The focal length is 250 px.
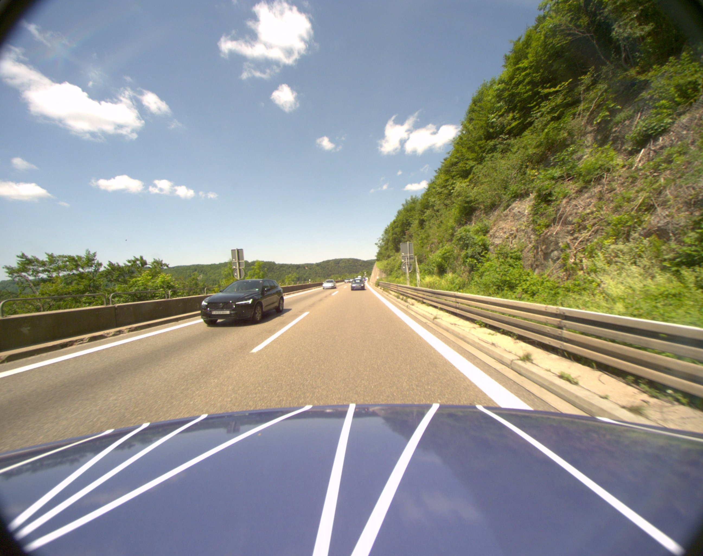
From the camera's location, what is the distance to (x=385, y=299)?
18.0 m

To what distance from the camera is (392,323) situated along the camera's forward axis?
8699mm

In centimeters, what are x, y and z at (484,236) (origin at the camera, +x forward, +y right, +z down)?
(1435, 764, -257)

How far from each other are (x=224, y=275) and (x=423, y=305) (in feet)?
90.5

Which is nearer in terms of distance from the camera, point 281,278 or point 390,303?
point 390,303

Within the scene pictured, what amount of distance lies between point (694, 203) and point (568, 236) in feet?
10.7

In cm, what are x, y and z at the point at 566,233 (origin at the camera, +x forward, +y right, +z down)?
(858, 741, -163)

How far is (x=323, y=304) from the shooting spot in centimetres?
1567

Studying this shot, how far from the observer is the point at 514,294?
897 cm

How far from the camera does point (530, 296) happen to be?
8.13 meters

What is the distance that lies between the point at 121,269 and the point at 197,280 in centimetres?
1000

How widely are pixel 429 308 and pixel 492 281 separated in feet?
8.67

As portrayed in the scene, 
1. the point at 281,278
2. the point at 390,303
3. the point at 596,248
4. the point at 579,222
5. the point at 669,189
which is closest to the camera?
the point at 669,189

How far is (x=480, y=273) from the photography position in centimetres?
1152

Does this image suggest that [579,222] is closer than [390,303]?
Yes

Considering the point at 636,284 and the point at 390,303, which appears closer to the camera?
the point at 636,284

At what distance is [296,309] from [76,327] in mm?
8365

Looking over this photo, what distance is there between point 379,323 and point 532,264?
22.8ft

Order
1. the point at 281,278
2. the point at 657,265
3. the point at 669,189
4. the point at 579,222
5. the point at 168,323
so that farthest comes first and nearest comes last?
the point at 281,278 > the point at 168,323 > the point at 579,222 > the point at 669,189 > the point at 657,265

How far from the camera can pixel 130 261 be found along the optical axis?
635 inches

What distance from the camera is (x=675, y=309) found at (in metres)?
4.41

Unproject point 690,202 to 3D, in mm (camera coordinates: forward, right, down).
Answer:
(5422, 7405, -1713)

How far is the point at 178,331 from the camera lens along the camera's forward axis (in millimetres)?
8516
